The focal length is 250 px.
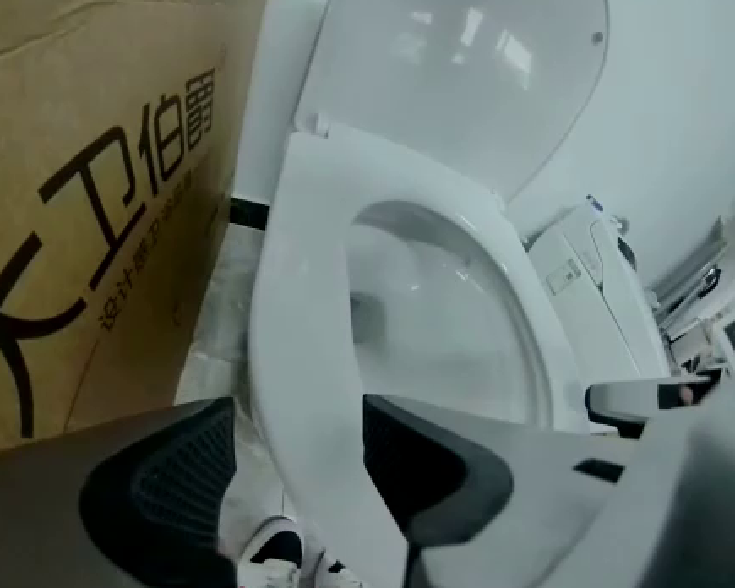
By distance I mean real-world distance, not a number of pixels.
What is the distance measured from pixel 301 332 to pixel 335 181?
0.15m

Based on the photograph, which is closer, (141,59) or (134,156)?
(141,59)

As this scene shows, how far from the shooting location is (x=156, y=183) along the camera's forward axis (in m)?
0.14

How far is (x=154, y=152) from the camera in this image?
0.13 metres

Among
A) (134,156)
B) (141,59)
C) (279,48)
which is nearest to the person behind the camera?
(141,59)

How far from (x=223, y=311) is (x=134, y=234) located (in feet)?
1.35

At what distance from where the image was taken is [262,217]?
645mm

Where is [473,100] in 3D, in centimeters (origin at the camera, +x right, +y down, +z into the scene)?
(14.2, -23.0, 26.7)

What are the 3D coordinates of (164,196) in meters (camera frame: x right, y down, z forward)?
(-0.170, -0.084, 0.165)

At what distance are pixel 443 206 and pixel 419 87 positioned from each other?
144mm

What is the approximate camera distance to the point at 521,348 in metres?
0.32

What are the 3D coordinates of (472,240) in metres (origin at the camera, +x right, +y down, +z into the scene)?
(0.148, -0.072, 0.355)

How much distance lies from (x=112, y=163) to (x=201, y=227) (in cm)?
26.6

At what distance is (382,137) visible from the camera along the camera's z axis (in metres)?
0.29

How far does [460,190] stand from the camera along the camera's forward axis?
33.1 cm

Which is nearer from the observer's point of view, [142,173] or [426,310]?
[142,173]

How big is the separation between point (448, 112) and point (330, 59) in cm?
15.4

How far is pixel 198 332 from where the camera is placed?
0.45 meters

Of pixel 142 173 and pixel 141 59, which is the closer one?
pixel 141 59

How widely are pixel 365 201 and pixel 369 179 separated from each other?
1.37 inches

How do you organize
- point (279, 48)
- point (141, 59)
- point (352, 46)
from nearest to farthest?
point (141, 59) → point (352, 46) → point (279, 48)

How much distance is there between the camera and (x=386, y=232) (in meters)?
0.39

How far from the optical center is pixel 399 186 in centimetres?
26.9
